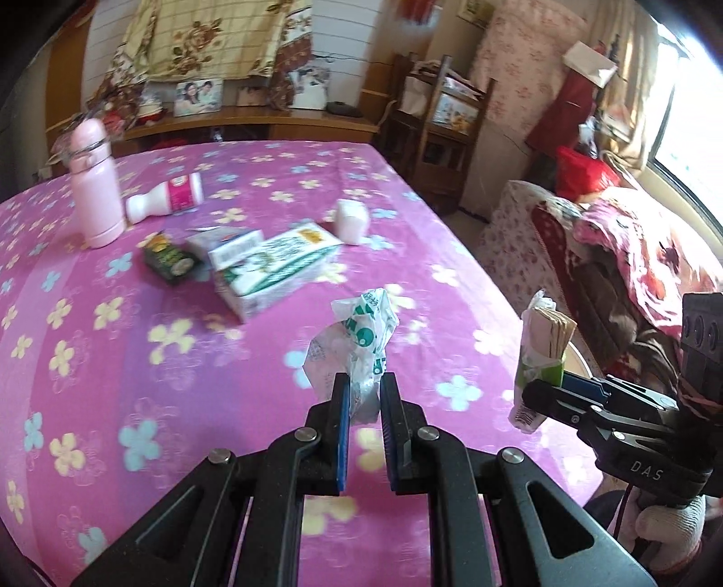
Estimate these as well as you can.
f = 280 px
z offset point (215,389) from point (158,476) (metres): 0.056
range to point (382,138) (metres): 1.495
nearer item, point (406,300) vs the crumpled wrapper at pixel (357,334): crumpled wrapper at pixel (357,334)
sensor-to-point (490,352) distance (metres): 0.269
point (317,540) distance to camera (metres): 0.128
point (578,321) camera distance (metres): 0.589
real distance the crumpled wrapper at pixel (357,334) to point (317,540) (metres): 0.138
